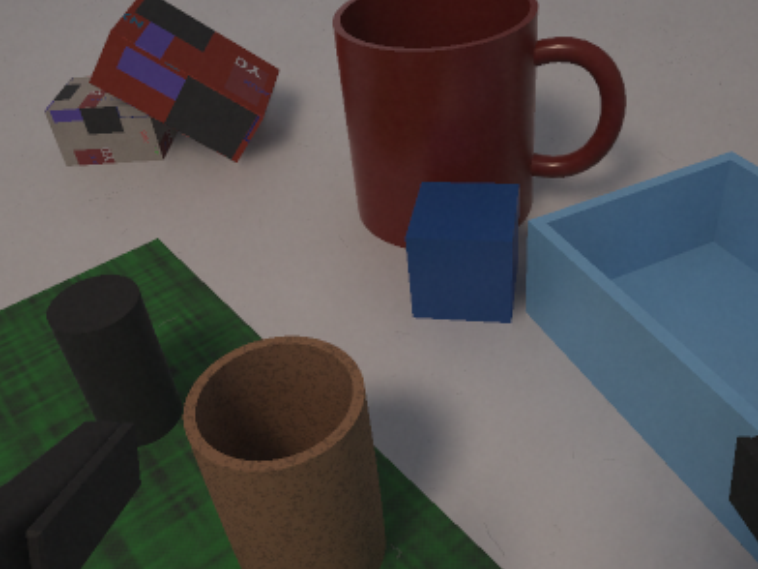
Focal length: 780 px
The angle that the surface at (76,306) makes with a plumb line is 90°.
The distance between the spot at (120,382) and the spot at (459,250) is 123 mm.
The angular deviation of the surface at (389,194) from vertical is 0°.
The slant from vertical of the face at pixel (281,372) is 0°.
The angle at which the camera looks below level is 38°.
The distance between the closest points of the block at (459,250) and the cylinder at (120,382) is 93 mm.
